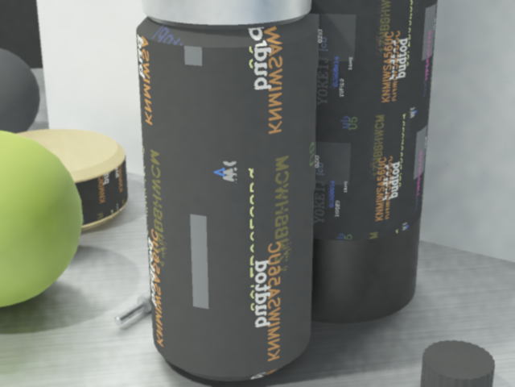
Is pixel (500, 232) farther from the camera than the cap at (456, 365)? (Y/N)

Y.

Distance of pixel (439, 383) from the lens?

32.3 centimeters.

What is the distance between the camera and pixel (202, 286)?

32.2 centimeters.

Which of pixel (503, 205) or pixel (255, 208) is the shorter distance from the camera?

Pixel (255, 208).

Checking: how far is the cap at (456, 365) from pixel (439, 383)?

1.0 centimeters.

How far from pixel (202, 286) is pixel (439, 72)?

17.6 centimeters.

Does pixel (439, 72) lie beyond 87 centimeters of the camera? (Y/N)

N.

